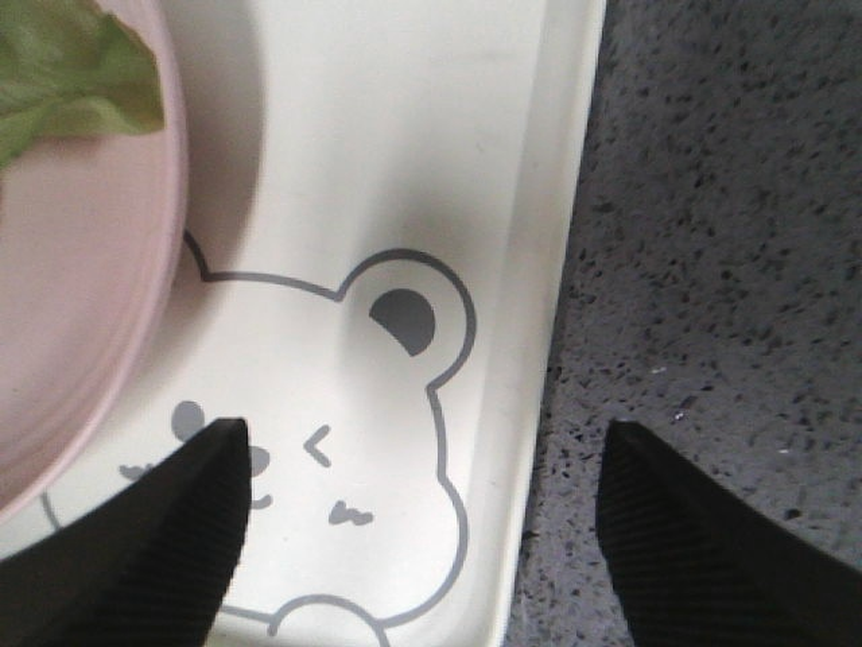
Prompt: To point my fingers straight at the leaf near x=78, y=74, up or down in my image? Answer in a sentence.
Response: The gripper, to aim squarely at the leaf near x=78, y=74, must move in the image up.

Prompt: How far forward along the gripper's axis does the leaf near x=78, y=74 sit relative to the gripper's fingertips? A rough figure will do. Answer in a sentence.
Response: Ignoring sideways offset, the leaf near x=78, y=74 is ahead of the fingertips along the gripper's pointing direction by 6cm.

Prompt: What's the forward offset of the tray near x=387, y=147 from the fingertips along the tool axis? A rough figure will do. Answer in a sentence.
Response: Depth-wise, along the approach, the tray near x=387, y=147 lies in front of the fingers by 7cm.

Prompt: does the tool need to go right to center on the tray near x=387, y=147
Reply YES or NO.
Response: NO

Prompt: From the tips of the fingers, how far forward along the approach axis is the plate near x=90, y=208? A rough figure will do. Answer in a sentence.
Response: In the pointing direction, the distance still to close between the jaws and the plate near x=90, y=208 is 7cm.

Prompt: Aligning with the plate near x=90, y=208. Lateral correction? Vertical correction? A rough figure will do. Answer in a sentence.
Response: For a straight-on approach to the plate near x=90, y=208, shift the end effector 9cm left and 3cm up.

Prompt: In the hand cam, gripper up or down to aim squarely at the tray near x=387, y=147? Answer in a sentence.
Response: From the wrist cam's viewpoint, getting the tool on the tray near x=387, y=147 means going up.

